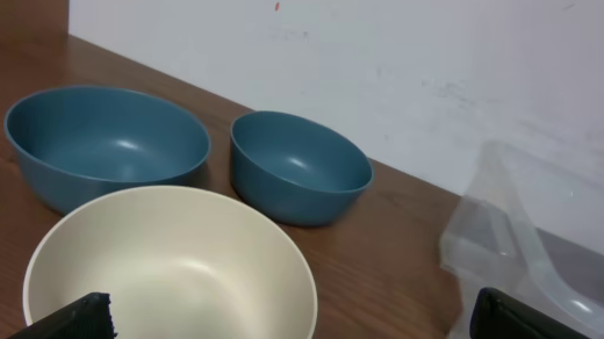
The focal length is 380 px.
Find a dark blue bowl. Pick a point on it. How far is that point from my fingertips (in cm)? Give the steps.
Where the fingertips would meet: pixel (281, 310), depth ~ 9.5 cm
Dark blue bowl: pixel (102, 141), depth ~ 40.1 cm
Forward = object depth - fingertip depth = 40.1 - 9.5 = 30.6 cm
Right of the fingertips ~ -19.4 cm
Down from the fingertips ~ -7.2 cm
Distance = sqrt(forward**2 + right**2 + down**2) = sqrt(30.6**2 + (-19.4)**2 + (-7.2)**2) = 36.9 cm
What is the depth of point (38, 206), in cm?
32.0
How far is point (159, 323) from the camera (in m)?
0.258
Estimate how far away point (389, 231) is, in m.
0.453
